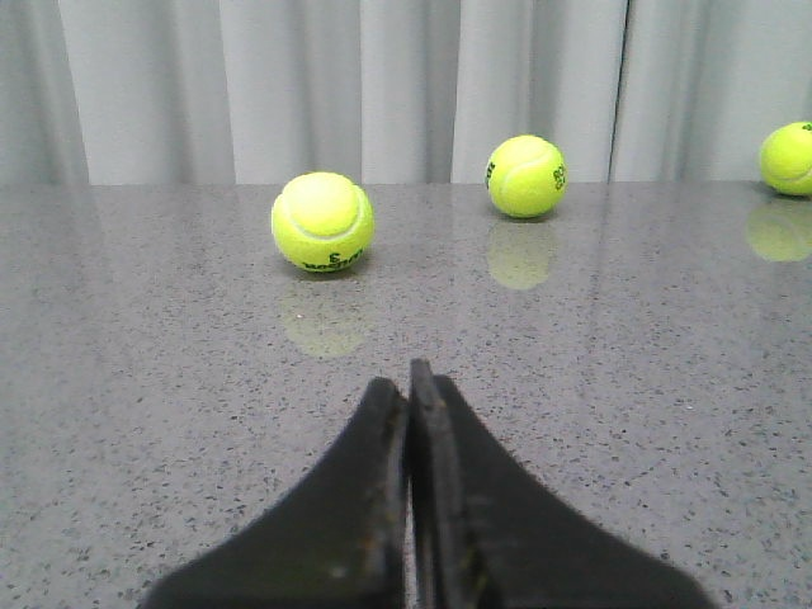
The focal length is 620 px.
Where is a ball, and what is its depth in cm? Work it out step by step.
Pixel: (322, 218)
Opposite edges: (270, 222), (373, 222)
Apparent span = 373 - 270 = 103 px
Real span ≈ 6.9 cm
Depth = focal length · real span / apparent span = 620 · 6.9 / 103 = 41.5 cm
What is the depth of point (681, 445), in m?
0.25
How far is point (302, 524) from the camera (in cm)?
6.9
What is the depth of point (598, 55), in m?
0.61
